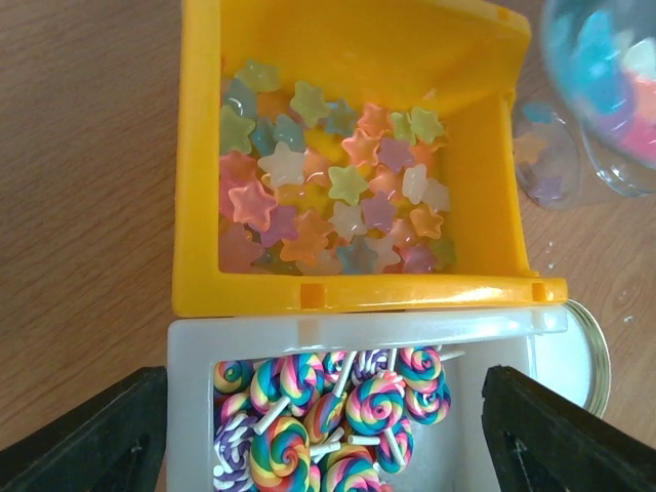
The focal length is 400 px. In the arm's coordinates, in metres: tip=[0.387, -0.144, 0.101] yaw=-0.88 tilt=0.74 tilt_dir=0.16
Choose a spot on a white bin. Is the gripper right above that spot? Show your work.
White bin: at (195, 349)
Going straight down, the gripper lands at: (247, 362)
Error right in the picture ~ -0.029 m
Error up in the picture ~ 0.010 m
Picture right, in the arm's axes = (cos(yaw), sin(yaw)) = (cos(-0.88), sin(-0.88)) = (0.637, -0.771)
Picture up, in the arm's axes = (-sin(yaw), cos(yaw)) = (0.771, 0.637)
Move = error right * picture right + error up * picture up = -0.029 * (0.637, -0.771) + 0.010 * (0.771, 0.637) = (-0.011, 0.029) m
New position = tip + move = (0.387, -0.144) + (-0.011, 0.029) = (0.376, -0.115) m
Distance to move = sqrt((-0.011)**2 + 0.029**2) = 0.031 m
Lined up (within 0.02 m)? 0.031 >= 0.02, so no
